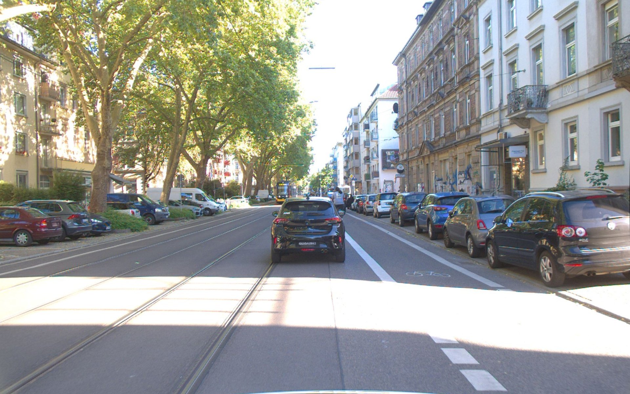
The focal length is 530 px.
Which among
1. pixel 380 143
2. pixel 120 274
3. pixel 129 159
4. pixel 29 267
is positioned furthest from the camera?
pixel 380 143

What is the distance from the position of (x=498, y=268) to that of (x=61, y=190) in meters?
35.2

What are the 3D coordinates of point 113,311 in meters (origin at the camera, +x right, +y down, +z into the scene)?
(-2.87, 1.55, 7.35)

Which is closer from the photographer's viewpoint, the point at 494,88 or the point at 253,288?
the point at 253,288

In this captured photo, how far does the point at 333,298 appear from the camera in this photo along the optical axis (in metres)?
7.90

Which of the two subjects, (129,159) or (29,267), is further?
(129,159)

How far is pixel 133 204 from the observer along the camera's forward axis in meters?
31.3

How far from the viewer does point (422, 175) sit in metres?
48.7

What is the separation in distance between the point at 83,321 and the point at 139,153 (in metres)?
63.2

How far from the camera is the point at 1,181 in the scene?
124 ft

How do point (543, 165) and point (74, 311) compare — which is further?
point (543, 165)

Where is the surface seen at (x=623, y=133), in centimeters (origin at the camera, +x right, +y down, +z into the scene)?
(1018, -192, 1780)

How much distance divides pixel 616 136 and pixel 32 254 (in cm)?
2050

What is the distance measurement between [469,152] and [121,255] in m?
24.9

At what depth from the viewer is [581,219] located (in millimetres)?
8916

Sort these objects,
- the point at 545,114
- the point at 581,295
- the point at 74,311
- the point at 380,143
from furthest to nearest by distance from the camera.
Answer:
1. the point at 380,143
2. the point at 545,114
3. the point at 581,295
4. the point at 74,311

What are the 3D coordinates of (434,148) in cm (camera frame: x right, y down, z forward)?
(945, -358, 4358)

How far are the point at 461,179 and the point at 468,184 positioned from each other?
1013 millimetres

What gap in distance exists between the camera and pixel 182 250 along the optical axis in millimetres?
15831

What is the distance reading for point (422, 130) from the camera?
158 ft

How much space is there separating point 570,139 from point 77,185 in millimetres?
34561

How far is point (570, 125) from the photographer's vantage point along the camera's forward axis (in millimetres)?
21807

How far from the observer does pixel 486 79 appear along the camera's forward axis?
3070 centimetres
